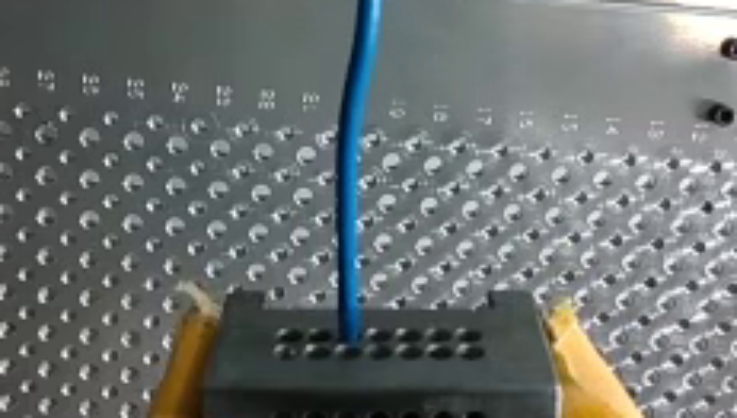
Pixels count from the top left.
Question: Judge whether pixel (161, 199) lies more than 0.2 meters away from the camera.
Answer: Yes.

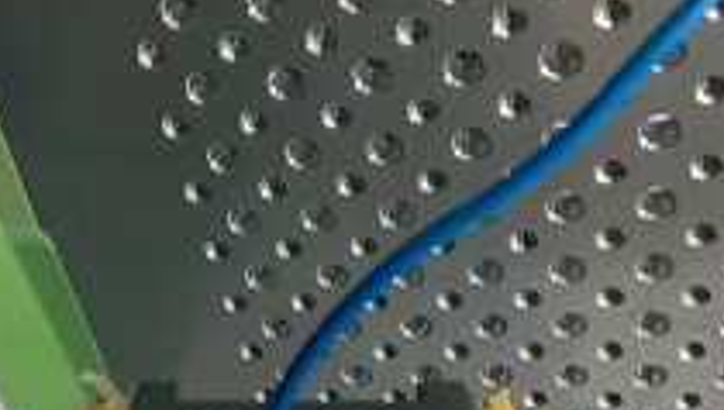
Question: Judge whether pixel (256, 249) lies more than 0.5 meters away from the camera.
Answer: No.

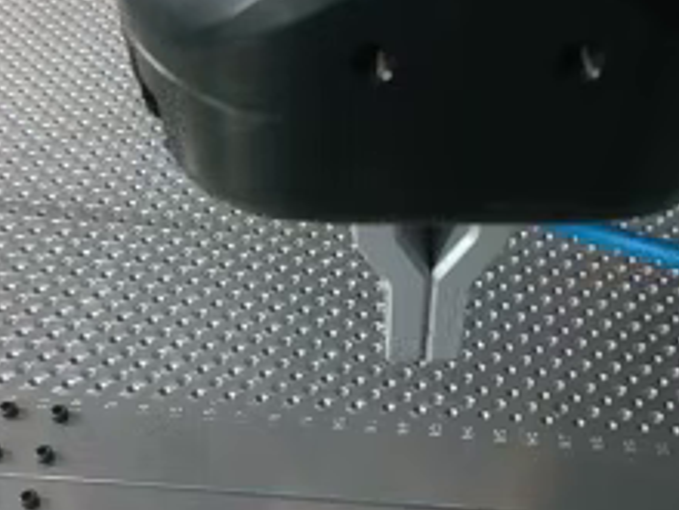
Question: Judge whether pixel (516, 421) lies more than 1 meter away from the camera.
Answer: No.

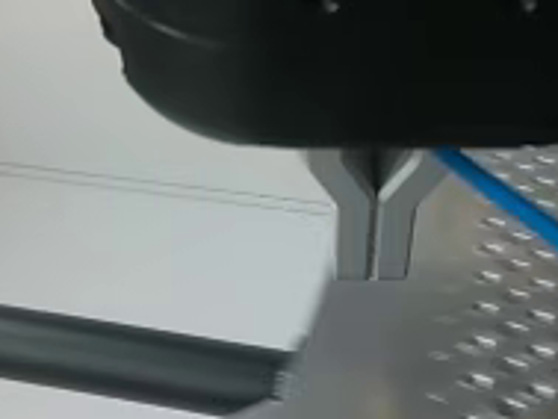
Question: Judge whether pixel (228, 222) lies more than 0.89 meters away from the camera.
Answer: Yes.

